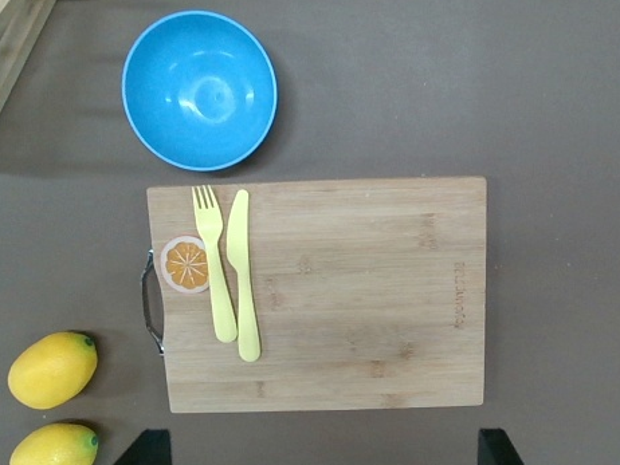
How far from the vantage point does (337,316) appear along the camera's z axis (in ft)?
1.72

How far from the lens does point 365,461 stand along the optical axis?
1.827 ft

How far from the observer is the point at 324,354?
1.742 ft

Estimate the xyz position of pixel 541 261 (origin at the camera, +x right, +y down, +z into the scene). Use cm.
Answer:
(23.5, 3.0, 50.7)

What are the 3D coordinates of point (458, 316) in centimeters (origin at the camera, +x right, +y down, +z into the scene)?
(15.0, 8.5, 51.1)

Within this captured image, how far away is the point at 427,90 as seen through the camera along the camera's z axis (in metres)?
0.49

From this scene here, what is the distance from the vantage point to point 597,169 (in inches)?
19.23

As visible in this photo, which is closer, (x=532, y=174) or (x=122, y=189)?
(x=532, y=174)

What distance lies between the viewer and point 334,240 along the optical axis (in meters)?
0.51

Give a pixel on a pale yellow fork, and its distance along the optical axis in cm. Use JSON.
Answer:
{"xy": [214, 259], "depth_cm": 52.0}

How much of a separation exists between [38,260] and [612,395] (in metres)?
0.62

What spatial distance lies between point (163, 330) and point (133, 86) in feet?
0.80

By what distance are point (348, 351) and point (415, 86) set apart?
272 mm

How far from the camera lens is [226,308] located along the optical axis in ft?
1.73

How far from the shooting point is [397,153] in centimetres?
50.6

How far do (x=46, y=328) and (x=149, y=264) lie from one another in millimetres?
135

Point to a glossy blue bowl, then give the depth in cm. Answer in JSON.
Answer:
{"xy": [201, 89], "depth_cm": 49.9}

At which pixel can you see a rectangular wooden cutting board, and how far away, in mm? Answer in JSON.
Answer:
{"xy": [342, 294], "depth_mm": 519}

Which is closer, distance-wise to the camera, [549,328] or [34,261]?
[549,328]
